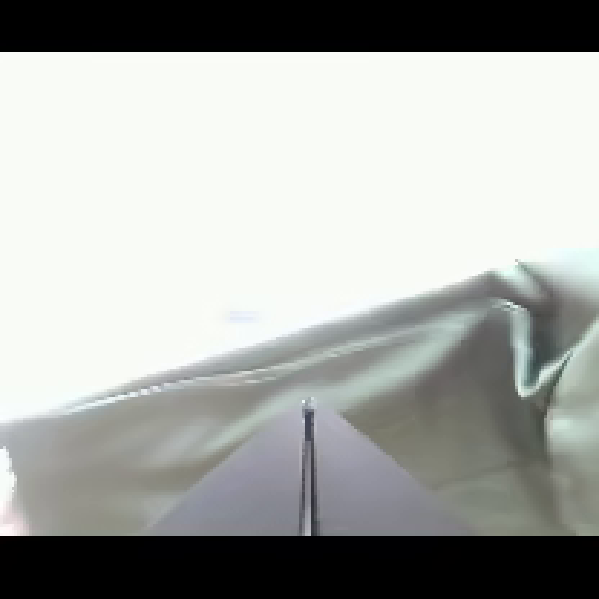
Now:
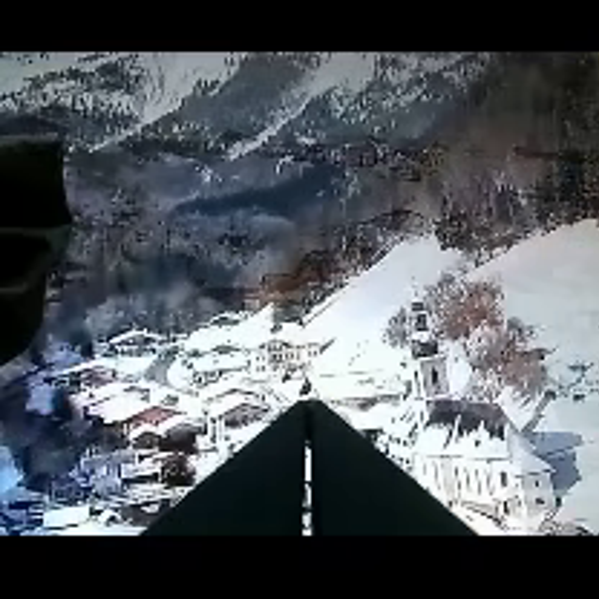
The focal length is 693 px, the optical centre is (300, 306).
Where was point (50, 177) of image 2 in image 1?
out of view
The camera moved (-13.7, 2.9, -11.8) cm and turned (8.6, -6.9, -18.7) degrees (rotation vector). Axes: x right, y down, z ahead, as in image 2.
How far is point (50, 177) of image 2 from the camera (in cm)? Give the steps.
Match in image 1: out of view, so can't triangulate
Estimated depth ≈ 46.7 cm
